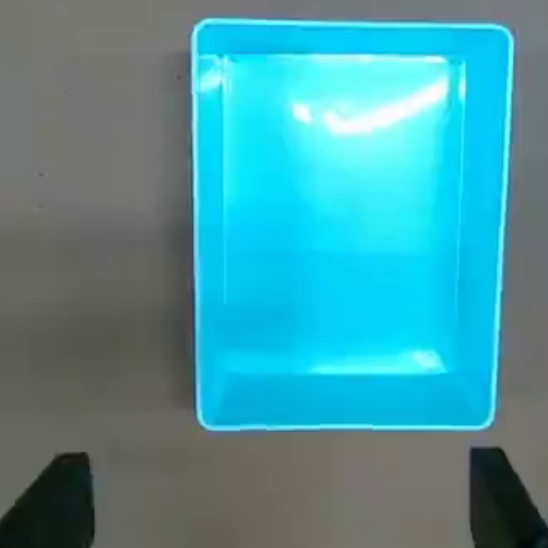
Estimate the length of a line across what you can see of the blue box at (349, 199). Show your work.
Physical span ~ 32.1 cm
Edges: (345, 428), (353, 23)
Apparent span = sqrt((353 - 345)**2 + (428 - 23)**2) = 405 px
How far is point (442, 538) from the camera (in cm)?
62.3
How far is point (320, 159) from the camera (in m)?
0.582
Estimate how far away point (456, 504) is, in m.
0.620
